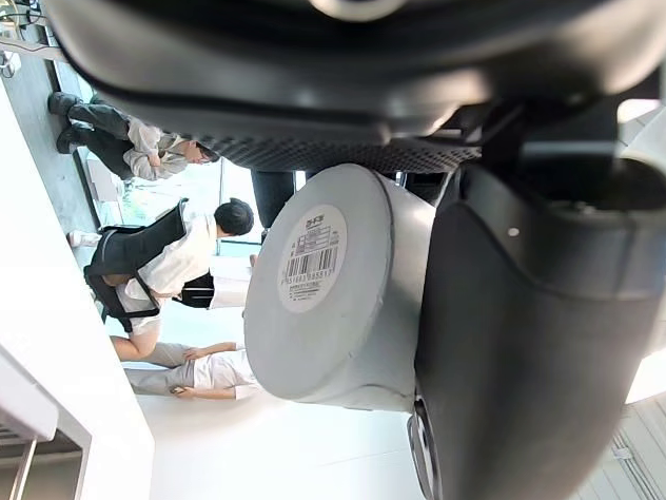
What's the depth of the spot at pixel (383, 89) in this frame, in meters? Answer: Around 0.047 m
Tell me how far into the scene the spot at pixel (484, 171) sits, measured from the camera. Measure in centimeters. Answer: Around 4.9 cm
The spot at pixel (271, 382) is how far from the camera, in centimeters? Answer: Around 8.3 cm
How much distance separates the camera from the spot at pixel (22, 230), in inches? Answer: Around 11.7 in
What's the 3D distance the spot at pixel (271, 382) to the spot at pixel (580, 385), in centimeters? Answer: Around 6.7 cm
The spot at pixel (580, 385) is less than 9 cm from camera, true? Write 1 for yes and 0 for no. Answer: 1
